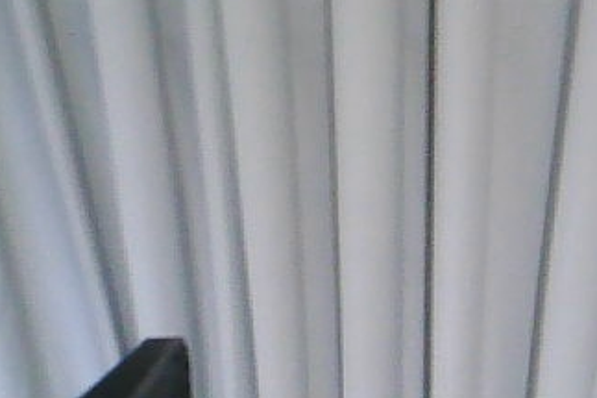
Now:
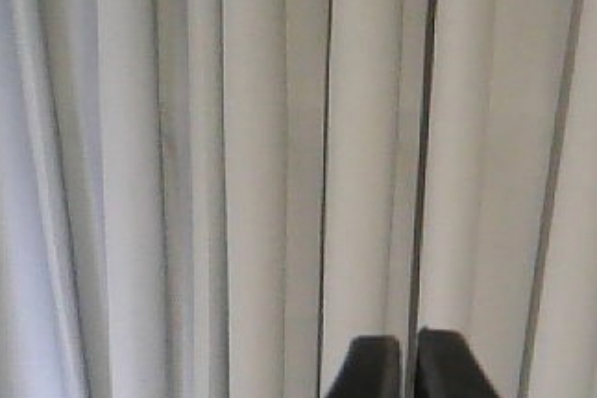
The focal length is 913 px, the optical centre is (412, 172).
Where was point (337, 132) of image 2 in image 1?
[342, 31]
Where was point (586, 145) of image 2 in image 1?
out of view
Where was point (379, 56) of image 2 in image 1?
out of view
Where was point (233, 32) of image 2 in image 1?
out of view
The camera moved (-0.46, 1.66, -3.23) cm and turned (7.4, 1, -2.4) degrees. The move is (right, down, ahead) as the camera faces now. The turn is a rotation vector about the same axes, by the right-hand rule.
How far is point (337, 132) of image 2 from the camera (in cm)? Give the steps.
Match in image 1: (342, 31)
Lens distortion: small
Corrected for the turn = (342, 31) rotated by (-7.4, -1, 2.4) degrees = (330, 147)
Disparity in y = 147 - 132 = 15 px
Pixels from centre = 147 - 172 = -25 px
Depth = (focal length · move down - pixels from centre · move ahead) / disparity = (913 · 1.66 - (-25) · (-3.23)) / 15 = (1515.58 - 80.75) / 15 = 1434.83 / 15 = 95.7 cm
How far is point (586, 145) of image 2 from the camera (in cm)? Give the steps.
Match in image 1: out of view, so can't triangulate
Depth by eye ≈ 98.6 cm
